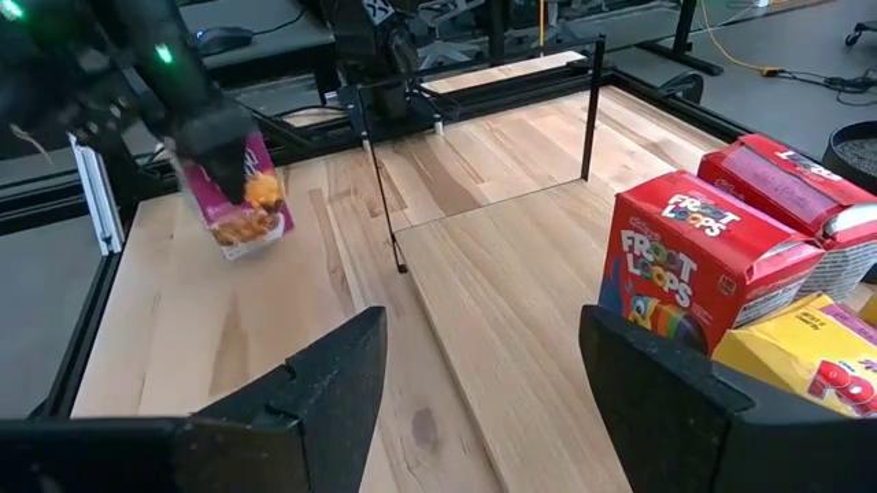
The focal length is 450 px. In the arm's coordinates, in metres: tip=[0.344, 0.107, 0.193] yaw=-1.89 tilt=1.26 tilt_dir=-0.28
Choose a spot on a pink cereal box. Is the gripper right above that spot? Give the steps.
Pink cereal box: pixel (245, 206)
Going straight down, the gripper lands: below the image
Offset right in the image ≈ -0.225 m
Offset up in the image ≈ 0.289 m
Image right, in the arm's axes = (cos(yaw), sin(yaw)) = (cos(-1.89), sin(-1.89)) = (-0.314, -0.949)
Image up, in the arm's axes = (-sin(yaw), cos(yaw)) = (0.949, -0.314)
Move = offset right × image right + offset up × image up = -0.225 × (-0.314, -0.949) + 0.289 × (0.949, -0.314) = (0.345, 0.123) m
Goal = tip + move = (0.344, 0.107) + (0.345, 0.123) = (0.689, 0.230) m
Length of the move = √(0.345² + 0.123²) = 0.366 m
Lined up (within 0.02 m)? 0.366 ≥ 0.02, so no
